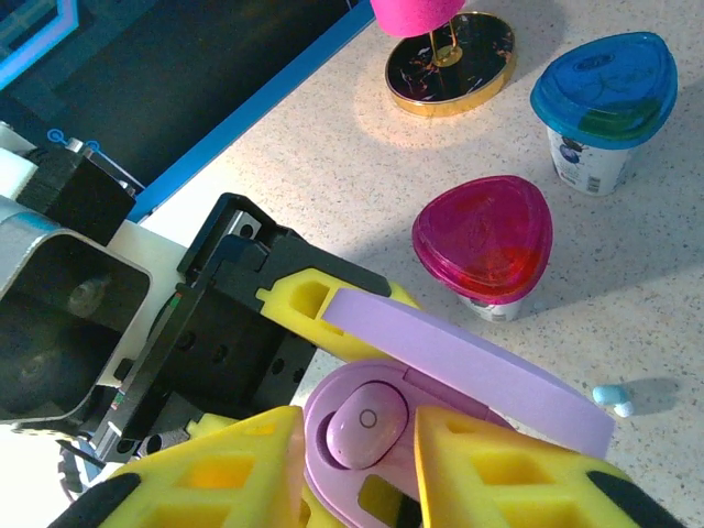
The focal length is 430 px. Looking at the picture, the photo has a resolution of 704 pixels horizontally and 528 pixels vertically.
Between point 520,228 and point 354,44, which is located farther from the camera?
point 354,44

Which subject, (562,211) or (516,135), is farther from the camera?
(516,135)

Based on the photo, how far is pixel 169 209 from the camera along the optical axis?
0.601m

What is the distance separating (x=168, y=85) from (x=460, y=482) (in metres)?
0.662

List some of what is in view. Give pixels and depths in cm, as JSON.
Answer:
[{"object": "seated earbud", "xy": [369, 422], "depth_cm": 9.8}, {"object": "case", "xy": [331, 463], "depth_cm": 10.2}, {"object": "pale blue-grey earbud", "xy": [613, 397], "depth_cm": 30.7}, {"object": "blue lid", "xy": [605, 92], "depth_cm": 31.6}, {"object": "magenta lid", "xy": [484, 235], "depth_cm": 29.7}]

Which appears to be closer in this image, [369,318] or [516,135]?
[369,318]

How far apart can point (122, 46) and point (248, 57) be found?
6.73 inches

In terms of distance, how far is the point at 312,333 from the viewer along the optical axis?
0.123m

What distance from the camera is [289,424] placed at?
8.0 cm

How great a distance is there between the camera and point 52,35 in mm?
487

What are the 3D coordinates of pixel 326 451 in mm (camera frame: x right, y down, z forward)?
(-7, 44, 102)

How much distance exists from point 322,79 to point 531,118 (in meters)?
0.301

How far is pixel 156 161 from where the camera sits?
25.59 inches

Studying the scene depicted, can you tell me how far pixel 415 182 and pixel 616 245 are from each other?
20.5cm

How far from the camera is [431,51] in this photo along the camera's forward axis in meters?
0.527

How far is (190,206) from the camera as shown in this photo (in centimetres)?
58.7

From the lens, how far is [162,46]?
559 millimetres

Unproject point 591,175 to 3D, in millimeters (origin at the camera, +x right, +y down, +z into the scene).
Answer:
(203, -79, 365)
